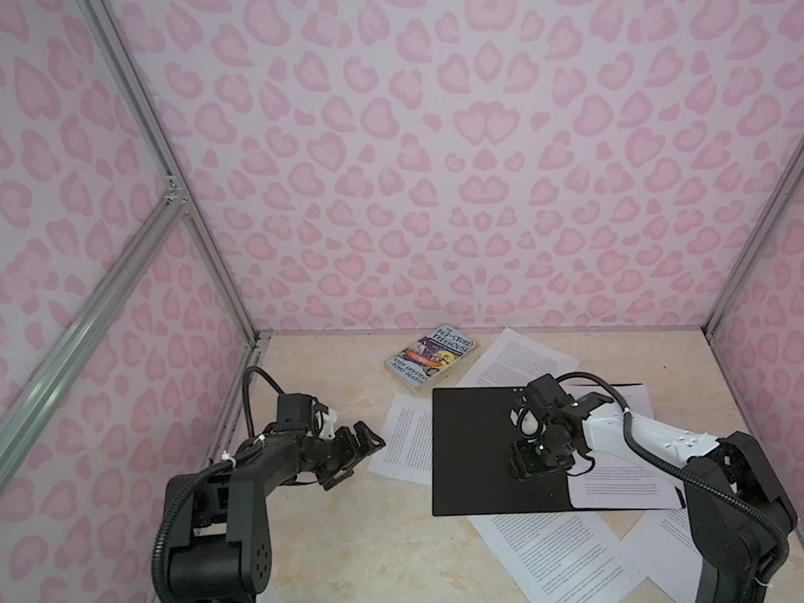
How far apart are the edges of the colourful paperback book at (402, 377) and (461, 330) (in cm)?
19.6
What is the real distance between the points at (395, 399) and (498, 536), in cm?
38.5
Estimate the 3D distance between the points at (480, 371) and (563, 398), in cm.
40.4
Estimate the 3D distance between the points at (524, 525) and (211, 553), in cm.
58.0
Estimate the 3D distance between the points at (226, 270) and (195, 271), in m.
0.084
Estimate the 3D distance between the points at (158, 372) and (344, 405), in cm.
36.7
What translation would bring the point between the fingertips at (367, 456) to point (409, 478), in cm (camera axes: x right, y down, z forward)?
8.2, 4.5, 1.5
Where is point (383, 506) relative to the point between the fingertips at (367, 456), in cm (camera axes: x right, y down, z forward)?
3.4, 9.3, -2.1
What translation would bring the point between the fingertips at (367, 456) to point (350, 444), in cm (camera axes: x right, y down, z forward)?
-1.2, -4.1, -10.2
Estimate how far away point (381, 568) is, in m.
0.861
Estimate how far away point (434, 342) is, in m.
1.185
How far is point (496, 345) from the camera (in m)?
1.205
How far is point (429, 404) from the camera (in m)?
1.089
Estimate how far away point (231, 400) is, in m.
1.165
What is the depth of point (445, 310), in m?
1.224
